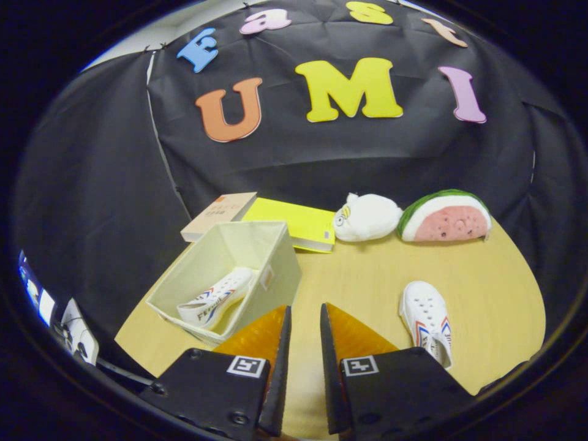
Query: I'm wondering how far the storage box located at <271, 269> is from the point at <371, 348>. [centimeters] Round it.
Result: ~24 cm
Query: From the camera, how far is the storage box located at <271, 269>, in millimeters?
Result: ~308 mm
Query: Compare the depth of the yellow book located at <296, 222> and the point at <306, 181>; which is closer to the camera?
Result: the yellow book located at <296, 222>
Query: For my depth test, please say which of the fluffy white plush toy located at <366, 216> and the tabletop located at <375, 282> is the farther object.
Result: the fluffy white plush toy
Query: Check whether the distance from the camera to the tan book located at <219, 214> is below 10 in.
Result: no
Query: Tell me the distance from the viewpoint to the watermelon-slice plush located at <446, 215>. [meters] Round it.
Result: ~0.39 m
